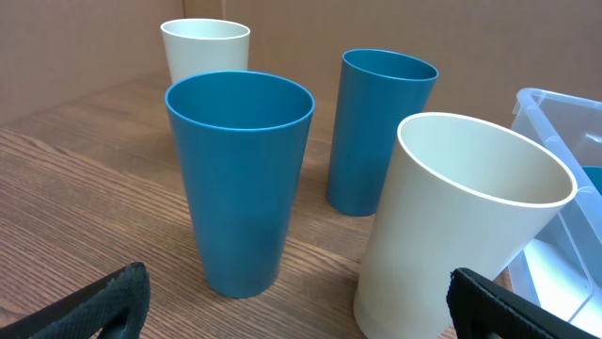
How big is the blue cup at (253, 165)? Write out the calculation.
True span ≈ 16.5 cm
Opposite edges: (233, 70), (277, 271)
Span in the image = sqrt((277 - 233)^2 + (271 - 70)^2) = 206 px
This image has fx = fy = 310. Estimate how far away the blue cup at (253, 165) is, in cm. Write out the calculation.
Distance = focal length * true span / span in the image = 310 * 16.5 / 206 = 24.8 cm
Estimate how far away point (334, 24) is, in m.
0.543
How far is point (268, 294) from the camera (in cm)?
26.4
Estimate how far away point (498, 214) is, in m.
0.135
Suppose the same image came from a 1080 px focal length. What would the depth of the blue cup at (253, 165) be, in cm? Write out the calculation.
Distance = focal length * true span / span in the image = 1080 * 16.5 / 206 = 86.5 cm
